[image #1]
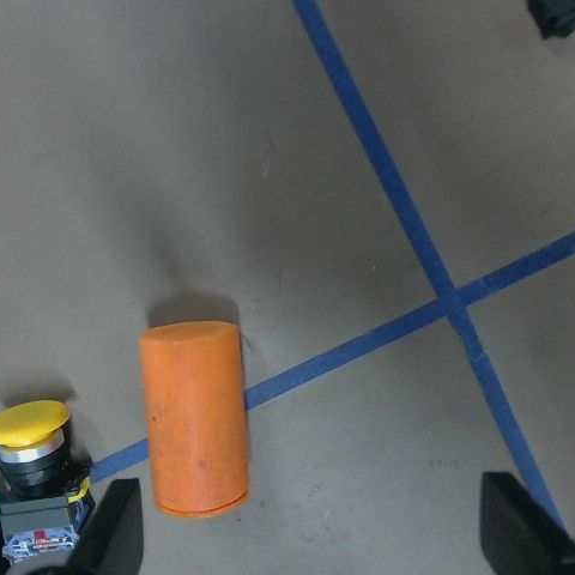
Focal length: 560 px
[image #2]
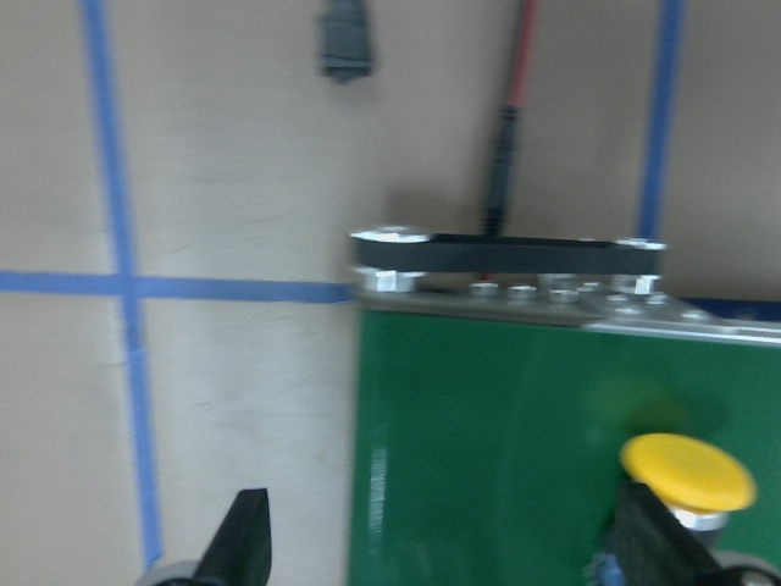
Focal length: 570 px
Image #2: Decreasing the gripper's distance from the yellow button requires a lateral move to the right.
